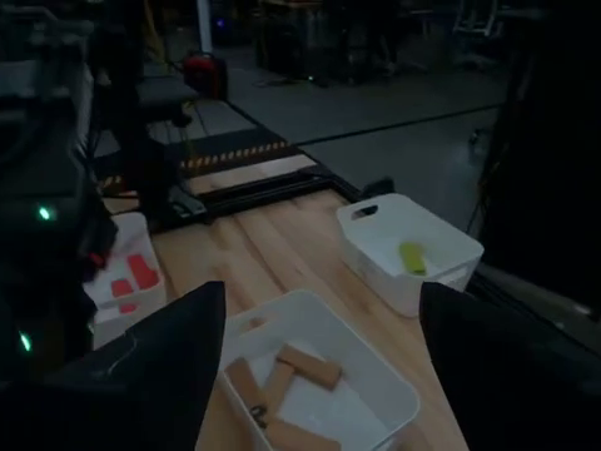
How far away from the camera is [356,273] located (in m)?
0.638

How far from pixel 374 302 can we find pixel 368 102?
12.995 ft

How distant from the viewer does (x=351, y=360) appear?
0.452 meters

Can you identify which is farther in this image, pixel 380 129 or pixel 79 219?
pixel 380 129

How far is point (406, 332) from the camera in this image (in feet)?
1.792

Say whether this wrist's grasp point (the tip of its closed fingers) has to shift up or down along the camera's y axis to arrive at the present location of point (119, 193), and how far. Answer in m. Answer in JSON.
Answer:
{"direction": "up", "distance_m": 0.082}

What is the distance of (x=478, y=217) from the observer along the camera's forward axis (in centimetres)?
232.2

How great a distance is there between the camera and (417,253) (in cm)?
66.8

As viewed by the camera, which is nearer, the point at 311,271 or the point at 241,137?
the point at 311,271

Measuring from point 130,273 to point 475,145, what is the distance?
3.259m

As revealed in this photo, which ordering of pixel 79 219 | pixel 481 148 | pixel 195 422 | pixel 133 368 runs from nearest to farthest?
pixel 133 368 → pixel 195 422 → pixel 79 219 → pixel 481 148

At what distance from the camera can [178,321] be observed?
7.8 cm

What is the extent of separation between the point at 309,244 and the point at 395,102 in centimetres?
391.4

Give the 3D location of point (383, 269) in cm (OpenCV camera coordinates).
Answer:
(11.3, 6.1, 55.8)

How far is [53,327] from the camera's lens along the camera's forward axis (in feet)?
0.725

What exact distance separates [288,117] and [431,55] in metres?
2.546

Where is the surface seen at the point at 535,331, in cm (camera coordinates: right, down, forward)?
(4.4, 2.0, 7.6)

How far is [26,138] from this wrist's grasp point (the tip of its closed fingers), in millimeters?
267

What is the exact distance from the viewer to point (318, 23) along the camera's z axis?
4.780m

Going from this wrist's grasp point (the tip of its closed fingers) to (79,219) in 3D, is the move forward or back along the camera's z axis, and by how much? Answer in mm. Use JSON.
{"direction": "forward", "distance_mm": 134}

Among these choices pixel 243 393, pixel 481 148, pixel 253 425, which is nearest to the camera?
pixel 253 425

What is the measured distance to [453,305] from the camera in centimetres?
9.0

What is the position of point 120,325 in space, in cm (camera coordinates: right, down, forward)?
(-21.4, 11.8, 47.4)

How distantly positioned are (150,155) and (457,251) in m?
0.499

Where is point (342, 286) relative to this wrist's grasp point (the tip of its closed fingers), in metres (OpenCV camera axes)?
(0.056, 0.073, 0.510)

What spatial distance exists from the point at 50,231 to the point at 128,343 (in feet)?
0.664

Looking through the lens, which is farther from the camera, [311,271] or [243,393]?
[311,271]
